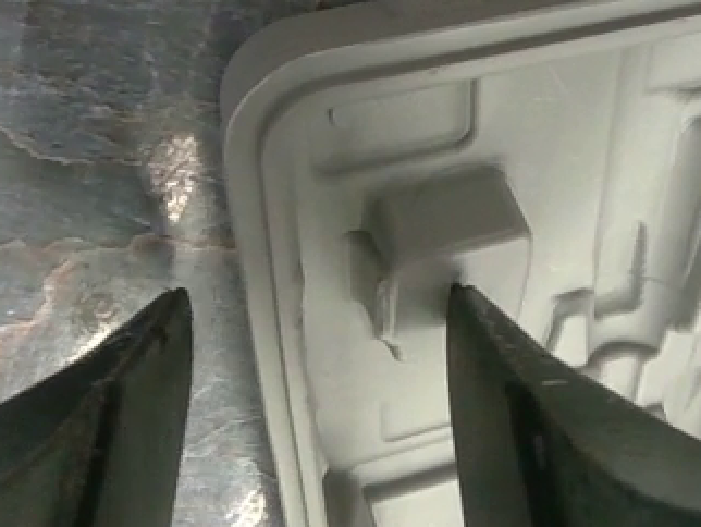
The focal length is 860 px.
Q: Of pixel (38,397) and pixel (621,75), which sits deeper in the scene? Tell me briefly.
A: Pixel (621,75) sits farther back.
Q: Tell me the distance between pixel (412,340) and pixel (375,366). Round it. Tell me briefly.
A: I get 0.02 m.
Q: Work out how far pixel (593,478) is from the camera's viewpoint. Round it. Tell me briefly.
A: I'd say 0.07 m.
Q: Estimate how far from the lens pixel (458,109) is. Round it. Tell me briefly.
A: It's roughly 0.15 m from the lens.
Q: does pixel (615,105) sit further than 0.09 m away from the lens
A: yep
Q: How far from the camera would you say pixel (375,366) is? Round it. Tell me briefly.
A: Estimated at 0.18 m.
